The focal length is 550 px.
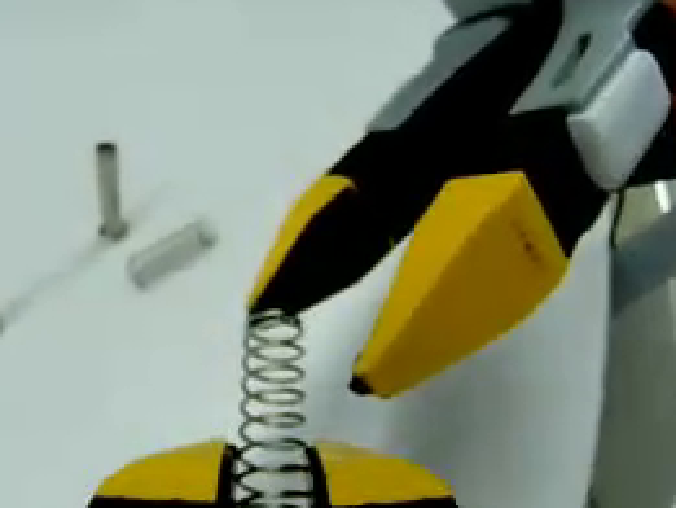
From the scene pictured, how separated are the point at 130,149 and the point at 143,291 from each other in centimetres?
12.1

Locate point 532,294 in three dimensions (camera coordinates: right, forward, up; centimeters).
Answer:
(4.1, 11.2, -0.9)

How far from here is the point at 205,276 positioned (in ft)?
0.91

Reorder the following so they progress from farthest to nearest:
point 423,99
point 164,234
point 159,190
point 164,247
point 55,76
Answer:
point 55,76
point 159,190
point 164,234
point 164,247
point 423,99

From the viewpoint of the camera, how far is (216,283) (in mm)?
276

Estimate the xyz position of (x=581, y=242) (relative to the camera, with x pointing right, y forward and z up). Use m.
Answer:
(0.173, 0.363, 0.004)

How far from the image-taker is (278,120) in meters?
0.39

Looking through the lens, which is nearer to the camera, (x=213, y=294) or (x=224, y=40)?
(x=213, y=294)

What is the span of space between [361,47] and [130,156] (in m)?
0.28

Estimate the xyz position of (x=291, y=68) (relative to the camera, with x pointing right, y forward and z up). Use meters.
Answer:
(-0.038, 0.456, 0.160)

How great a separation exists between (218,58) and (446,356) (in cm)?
40.7

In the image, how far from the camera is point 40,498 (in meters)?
0.18

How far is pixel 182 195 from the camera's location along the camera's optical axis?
316 mm

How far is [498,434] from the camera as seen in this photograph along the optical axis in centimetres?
24.7

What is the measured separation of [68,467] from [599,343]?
0.932ft

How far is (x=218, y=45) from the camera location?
46.2 cm

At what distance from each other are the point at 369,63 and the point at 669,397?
38.2 cm

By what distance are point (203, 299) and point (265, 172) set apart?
11.2 centimetres

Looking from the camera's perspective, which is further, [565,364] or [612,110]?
[565,364]

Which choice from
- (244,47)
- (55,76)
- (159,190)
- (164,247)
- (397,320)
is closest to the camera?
(397,320)

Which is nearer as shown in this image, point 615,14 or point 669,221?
point 615,14

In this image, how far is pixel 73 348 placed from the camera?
0.749 ft

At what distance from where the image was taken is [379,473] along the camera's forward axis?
9.7cm
